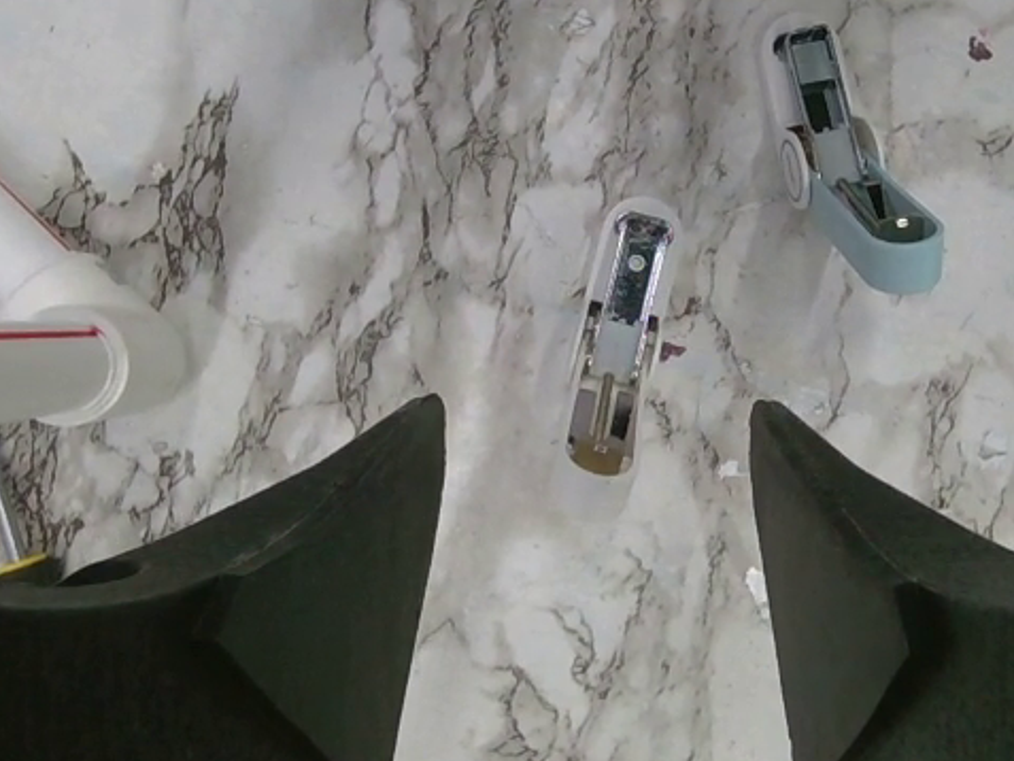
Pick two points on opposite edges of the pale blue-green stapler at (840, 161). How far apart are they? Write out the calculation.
Real size ≈ 3.2 cm
Endpoints: (787, 190), (877, 142)
Apparent size = √((877 - 787)² + (190 - 142)²) = 102 px
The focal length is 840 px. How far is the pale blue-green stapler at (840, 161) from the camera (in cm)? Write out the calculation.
Distance = focal length × real size / apparent size = 840 × 3.2 / 102 = 26.4 cm
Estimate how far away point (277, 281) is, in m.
0.279
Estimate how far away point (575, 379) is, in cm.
25.4
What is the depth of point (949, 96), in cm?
29.3
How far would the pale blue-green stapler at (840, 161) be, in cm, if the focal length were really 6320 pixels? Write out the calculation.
Distance = focal length × real size / apparent size = 6320 × 3.2 / 102 = 198.3 cm
